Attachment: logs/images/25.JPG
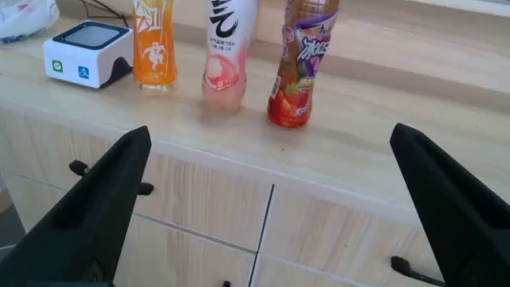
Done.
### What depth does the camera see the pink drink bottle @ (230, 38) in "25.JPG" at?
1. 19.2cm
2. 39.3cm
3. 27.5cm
2.

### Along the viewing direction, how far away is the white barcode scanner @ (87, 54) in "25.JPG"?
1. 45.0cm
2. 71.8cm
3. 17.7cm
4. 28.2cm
1.

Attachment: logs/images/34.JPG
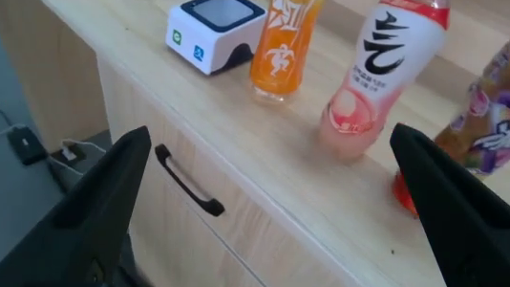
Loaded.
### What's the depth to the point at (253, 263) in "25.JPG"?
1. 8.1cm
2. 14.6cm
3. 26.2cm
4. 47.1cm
4.

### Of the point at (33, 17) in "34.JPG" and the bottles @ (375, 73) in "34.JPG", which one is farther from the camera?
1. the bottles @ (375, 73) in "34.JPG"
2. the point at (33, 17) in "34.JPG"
2.

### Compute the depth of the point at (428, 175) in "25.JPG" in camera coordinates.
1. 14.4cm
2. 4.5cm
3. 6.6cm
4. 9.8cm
4.

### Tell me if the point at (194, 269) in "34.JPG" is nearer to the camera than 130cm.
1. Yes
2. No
1.

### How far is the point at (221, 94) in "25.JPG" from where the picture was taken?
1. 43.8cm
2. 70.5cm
1.

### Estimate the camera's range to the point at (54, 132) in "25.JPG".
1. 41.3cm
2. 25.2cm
1.

